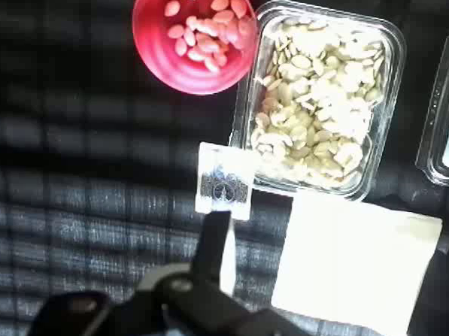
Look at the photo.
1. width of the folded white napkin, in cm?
16.8 cm
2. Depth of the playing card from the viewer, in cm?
63.6 cm
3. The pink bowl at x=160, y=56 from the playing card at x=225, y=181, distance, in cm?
16.0 cm
